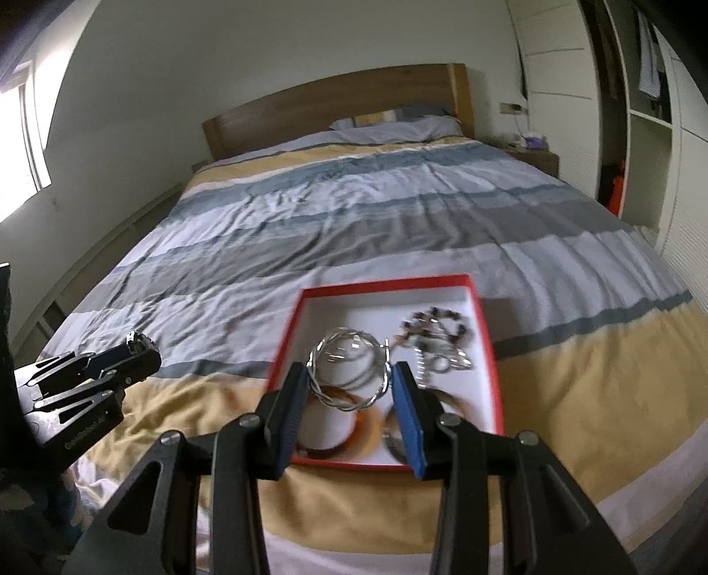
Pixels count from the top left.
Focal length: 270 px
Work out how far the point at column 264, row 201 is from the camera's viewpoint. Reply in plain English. Approximately 84.7 cm.
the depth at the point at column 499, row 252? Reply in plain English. Its depth is about 35.9 cm.
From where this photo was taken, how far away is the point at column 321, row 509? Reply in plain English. Approximately 16.9 cm.
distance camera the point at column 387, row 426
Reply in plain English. The depth is 22.0 cm.
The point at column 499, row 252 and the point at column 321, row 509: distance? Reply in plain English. About 39.1 cm apart.
